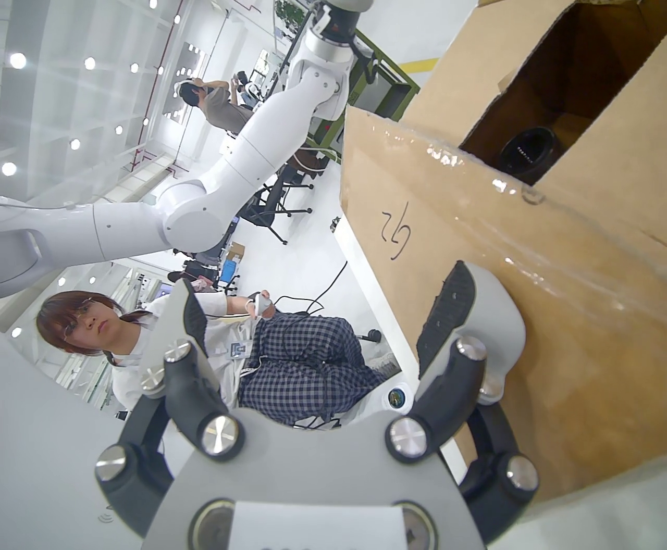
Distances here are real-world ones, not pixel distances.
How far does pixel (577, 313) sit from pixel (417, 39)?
98.7 in
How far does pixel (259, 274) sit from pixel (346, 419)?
107.8 in
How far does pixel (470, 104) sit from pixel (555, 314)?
7.2 in
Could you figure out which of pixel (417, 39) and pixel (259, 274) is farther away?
Pixel (259, 274)
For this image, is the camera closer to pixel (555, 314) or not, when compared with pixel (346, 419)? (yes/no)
Yes
